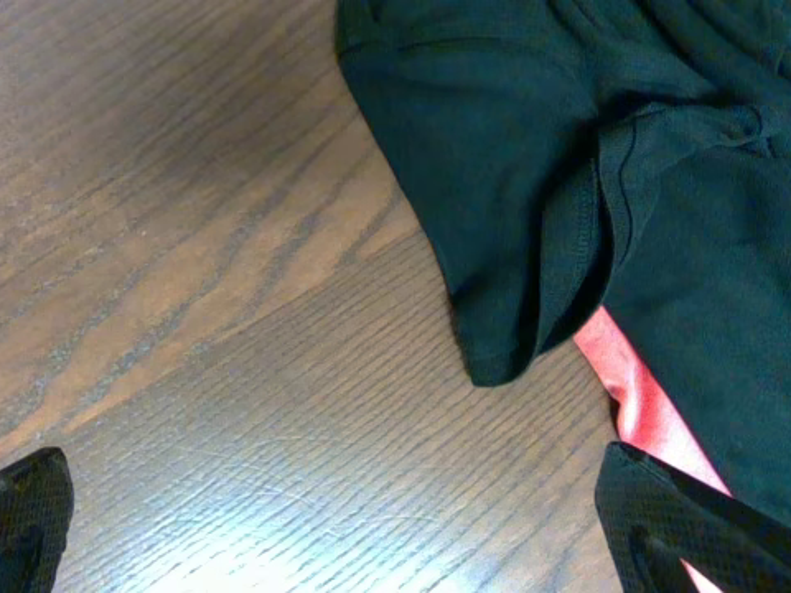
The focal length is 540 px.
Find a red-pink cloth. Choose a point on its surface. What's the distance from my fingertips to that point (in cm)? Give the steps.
Where the fingertips would meet: pixel (328, 490), depth ≈ 9.5 cm
Red-pink cloth: pixel (651, 427), depth ≈ 25.0 cm
Ahead = object depth − fingertip depth = 25.0 − 9.5 = 15.5 cm
Right of the fingertips ≈ 15.2 cm
Down from the fingertips ≈ 2.8 cm
Straight-line distance = √(ahead² + right² + down²) = √(15.5² + 15.2² + 2.8²) = 21.9 cm
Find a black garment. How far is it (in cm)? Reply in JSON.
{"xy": [618, 139], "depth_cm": 23.5}
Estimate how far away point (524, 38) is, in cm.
25.8
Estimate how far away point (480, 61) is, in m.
0.253
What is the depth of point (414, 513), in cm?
24.3
